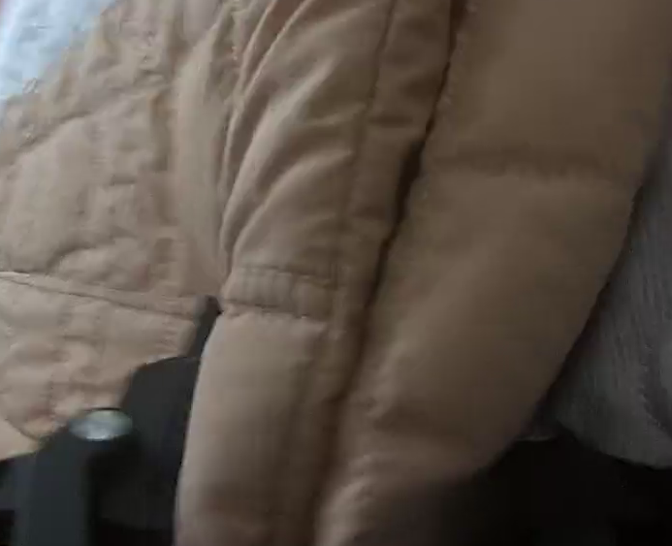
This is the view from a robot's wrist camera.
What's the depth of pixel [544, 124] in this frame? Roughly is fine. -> 68 millimeters
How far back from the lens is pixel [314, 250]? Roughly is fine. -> 74 millimeters
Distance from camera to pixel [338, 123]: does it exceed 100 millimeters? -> no
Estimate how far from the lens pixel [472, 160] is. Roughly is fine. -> 72 millimeters
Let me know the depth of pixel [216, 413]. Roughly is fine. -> 76 millimeters
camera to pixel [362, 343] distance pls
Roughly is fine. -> 74 millimeters
